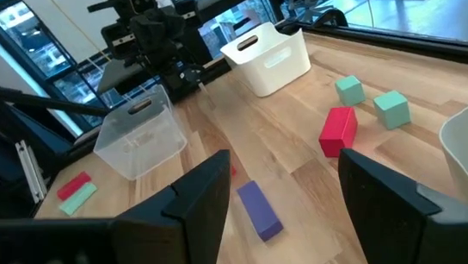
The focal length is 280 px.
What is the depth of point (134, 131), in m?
0.46
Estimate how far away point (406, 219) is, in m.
0.06
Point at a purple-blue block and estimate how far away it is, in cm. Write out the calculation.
Pixel: (267, 223)
Edges: (250, 216), (269, 204)
Size in pixels = √((269 − 250)² + (216 − 204)²) = 22 px
Physical size ≈ 2.4 cm
Distance = focal length × physical size / size in pixels = 280 × 2.4 / 22 = 30.5 cm
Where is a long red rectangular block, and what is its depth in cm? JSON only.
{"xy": [70, 188], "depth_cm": 55.3}
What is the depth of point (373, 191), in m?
0.08
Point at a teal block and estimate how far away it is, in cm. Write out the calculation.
Pixel: (391, 103)
Edges: (386, 93), (399, 125)
Size in pixels = √((399 − 386)² + (125 − 93)²) = 35 px
Physical size ≈ 4.2 cm
Distance = focal length × physical size / size in pixels = 280 × 4.2 / 35 = 33.6 cm
